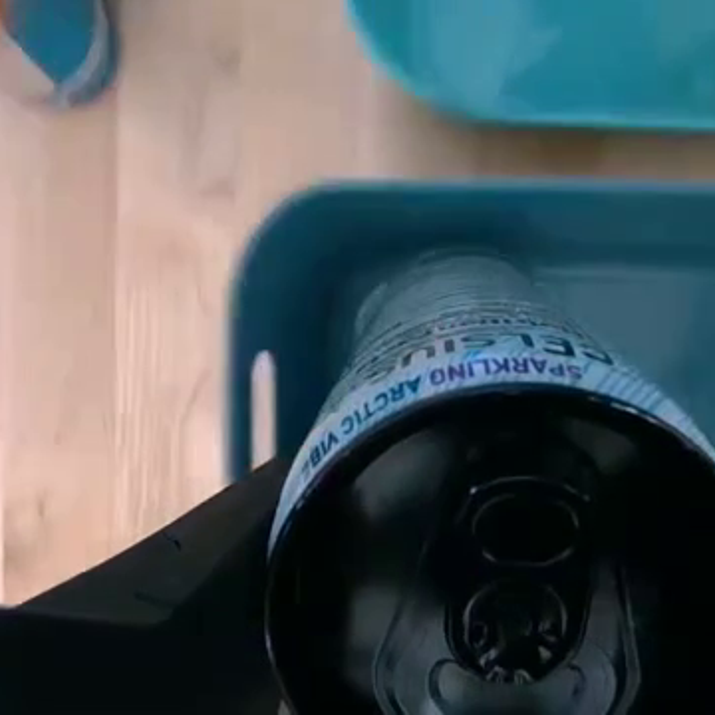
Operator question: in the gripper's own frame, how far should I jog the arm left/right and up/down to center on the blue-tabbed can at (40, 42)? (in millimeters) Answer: Move 140 mm to the left and 83 mm up.
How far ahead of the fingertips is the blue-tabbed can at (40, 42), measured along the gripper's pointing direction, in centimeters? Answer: Still 13.1 cm.
